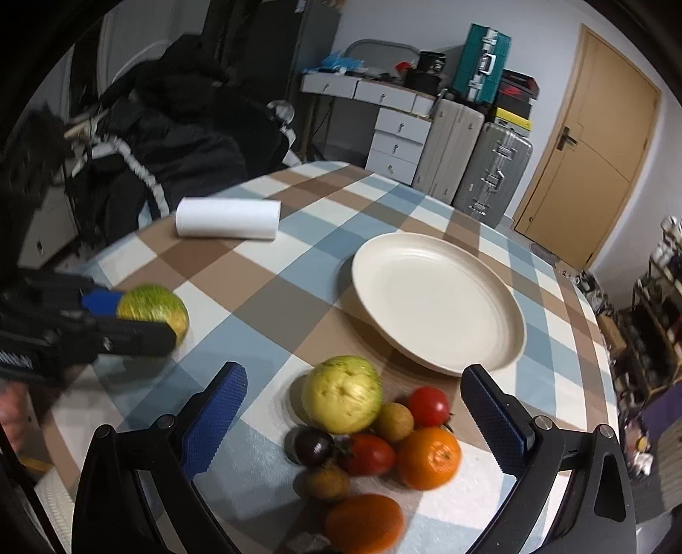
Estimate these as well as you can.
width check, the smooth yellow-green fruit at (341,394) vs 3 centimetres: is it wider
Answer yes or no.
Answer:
yes
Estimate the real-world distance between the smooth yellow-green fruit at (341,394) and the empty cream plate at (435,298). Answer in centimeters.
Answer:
17.3 centimetres
